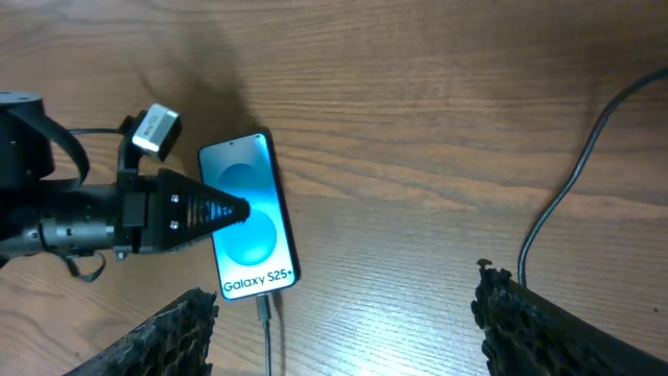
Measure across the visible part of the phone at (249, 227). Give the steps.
Actual size ≈ 15.8 cm
Endpoints: (231, 140), (263, 291)
Size in the image = √((263 − 231)² + (291 − 140)²) = 154 px
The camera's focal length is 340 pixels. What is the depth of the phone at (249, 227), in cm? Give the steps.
Depth = focal length × actual size ÷ size in the image = 340 × 15.8 ÷ 154 = 34.9 cm
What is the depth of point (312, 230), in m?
0.323
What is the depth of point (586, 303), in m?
0.232
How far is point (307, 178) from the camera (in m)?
0.330
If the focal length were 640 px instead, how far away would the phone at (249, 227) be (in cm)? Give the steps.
Depth = focal length × actual size ÷ size in the image = 640 × 15.8 ÷ 154 = 65.7 cm
